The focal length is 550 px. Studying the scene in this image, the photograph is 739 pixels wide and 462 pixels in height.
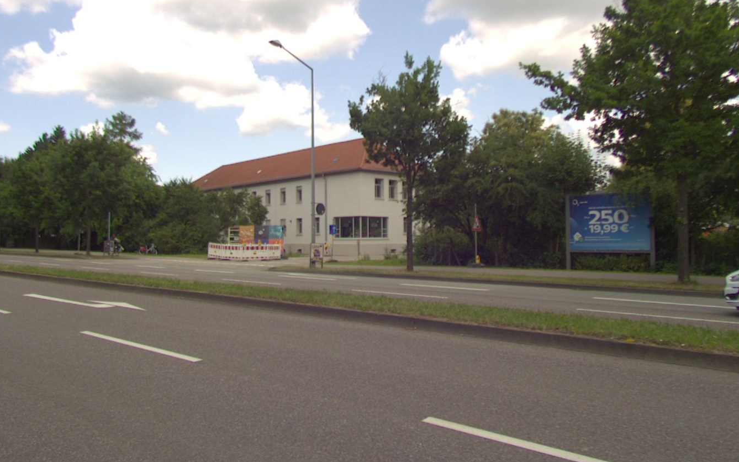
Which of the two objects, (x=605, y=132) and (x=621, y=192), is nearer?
(x=605, y=132)

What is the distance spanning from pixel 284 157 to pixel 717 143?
6020cm

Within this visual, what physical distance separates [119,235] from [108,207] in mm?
13113

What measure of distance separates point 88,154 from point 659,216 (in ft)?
121

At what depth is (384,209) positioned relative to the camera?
5610cm

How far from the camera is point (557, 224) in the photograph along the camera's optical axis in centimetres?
2730

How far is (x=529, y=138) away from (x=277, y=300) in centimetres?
2296

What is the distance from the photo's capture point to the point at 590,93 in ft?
52.2

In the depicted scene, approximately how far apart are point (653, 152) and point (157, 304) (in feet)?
50.0

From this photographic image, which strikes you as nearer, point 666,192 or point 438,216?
point 666,192

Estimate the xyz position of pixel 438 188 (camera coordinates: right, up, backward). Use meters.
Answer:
(3.54, 2.14, -28.90)

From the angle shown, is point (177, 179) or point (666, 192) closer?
point (666, 192)

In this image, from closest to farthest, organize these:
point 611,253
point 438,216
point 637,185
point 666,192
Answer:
point 666,192 → point 637,185 → point 611,253 → point 438,216

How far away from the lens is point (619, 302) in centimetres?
1275

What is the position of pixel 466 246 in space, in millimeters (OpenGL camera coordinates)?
(6151, -959, -35556)

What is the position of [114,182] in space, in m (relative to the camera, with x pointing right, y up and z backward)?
(-19.21, 3.57, -40.51)

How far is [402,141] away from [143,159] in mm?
48451

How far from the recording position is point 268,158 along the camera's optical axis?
249ft

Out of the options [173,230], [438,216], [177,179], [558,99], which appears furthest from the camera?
[177,179]

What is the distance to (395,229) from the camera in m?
57.3

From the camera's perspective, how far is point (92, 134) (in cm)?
4091

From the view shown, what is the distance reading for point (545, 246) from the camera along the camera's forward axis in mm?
29839

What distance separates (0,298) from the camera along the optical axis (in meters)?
11.9
